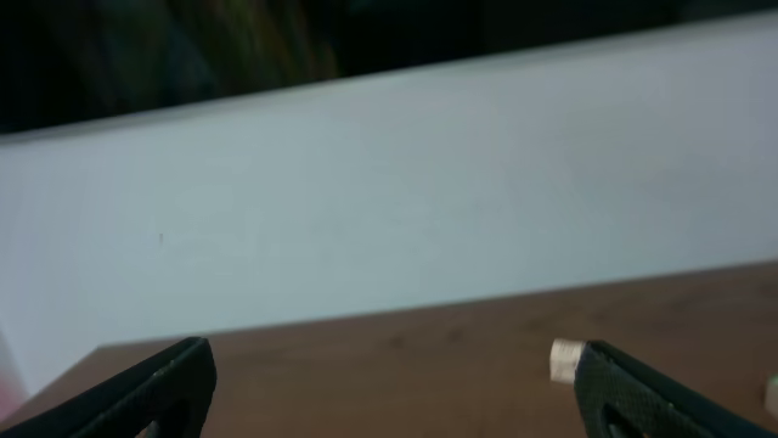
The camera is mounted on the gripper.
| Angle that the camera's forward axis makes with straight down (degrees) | 76 degrees |
